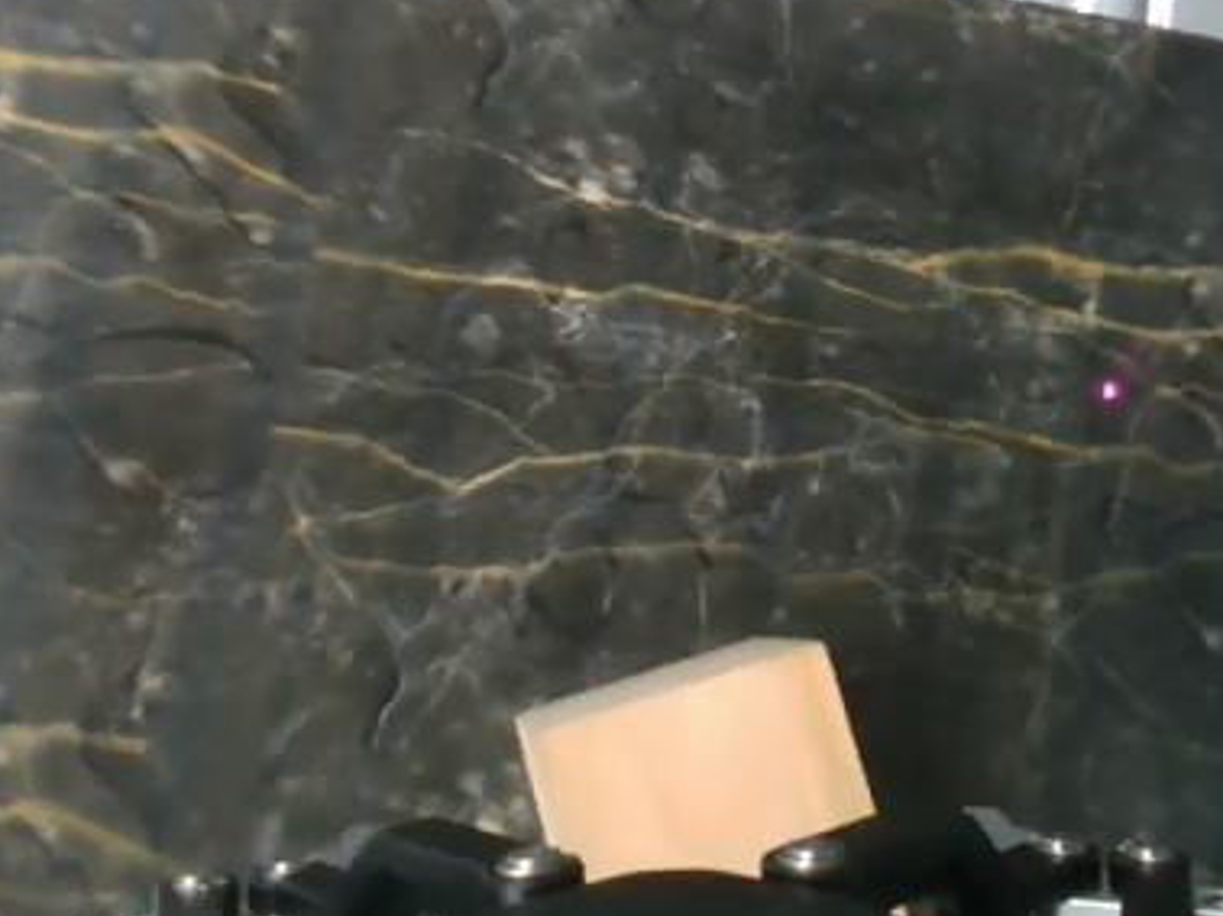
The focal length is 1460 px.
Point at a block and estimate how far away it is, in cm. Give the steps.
Pixel: (694, 759)
Edge pixels: (545, 823), (850, 725)
Apparent size = √((850 − 545)² + (823 − 725)²) = 320 px
Actual size ≈ 6.0 cm
Distance from the camera = focal length × actual size / apparent size = 1460 × 6.0 / 320 = 27.4 cm
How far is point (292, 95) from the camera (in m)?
0.339
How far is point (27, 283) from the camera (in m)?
0.323
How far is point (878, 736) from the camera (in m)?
0.344
